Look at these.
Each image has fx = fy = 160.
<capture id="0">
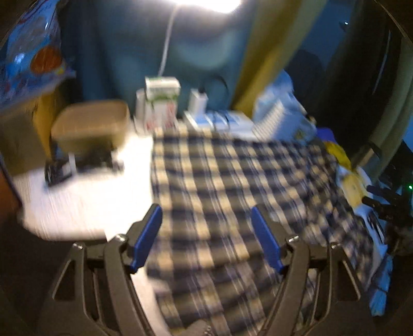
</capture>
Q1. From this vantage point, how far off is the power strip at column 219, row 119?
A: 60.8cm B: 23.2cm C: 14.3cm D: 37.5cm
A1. D

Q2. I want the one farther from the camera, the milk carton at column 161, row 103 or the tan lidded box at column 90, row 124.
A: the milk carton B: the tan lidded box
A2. A

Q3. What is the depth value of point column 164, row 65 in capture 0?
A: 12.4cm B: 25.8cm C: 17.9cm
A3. B

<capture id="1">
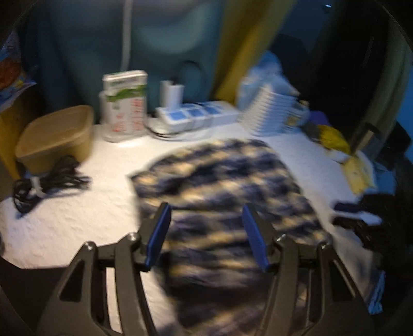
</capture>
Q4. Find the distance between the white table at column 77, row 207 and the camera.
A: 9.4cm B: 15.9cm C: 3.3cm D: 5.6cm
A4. B

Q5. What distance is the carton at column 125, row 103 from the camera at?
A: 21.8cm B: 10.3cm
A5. A

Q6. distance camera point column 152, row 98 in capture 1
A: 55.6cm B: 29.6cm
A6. B

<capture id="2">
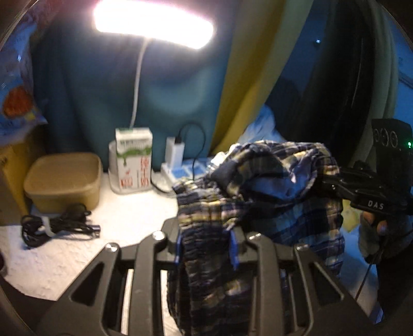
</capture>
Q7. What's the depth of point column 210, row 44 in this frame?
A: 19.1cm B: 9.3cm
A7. A

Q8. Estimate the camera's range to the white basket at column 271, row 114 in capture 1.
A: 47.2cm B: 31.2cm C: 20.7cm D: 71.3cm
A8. B

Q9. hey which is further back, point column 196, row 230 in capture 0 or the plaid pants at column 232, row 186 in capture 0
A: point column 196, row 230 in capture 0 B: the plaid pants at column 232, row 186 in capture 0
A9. B

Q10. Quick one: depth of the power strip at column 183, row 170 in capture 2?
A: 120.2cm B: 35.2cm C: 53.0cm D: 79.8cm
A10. B

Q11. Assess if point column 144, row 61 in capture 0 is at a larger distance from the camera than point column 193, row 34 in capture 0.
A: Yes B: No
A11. A

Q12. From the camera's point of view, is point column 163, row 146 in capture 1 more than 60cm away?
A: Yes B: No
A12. B

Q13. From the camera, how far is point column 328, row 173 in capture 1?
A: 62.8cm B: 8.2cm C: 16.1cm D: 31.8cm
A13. D

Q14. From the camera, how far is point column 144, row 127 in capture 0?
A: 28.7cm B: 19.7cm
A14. A

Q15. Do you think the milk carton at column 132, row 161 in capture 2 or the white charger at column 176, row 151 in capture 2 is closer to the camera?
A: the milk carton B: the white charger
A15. A

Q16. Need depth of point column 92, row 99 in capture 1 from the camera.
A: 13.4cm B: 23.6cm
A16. B

